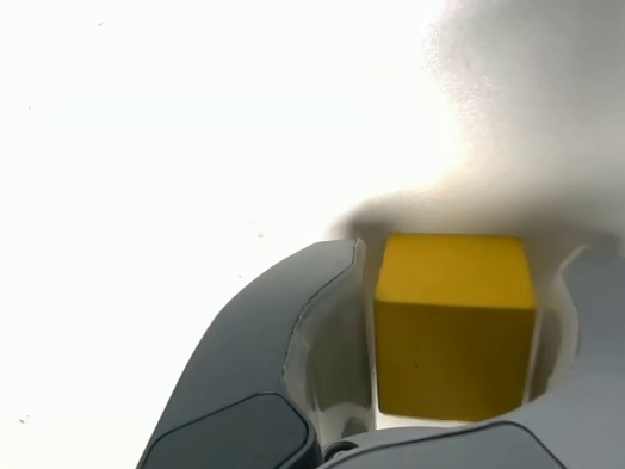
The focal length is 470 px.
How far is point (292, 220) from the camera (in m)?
0.154
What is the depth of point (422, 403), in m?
0.125
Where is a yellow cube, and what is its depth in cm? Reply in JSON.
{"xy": [455, 326], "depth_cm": 11.4}
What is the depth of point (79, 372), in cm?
21.5
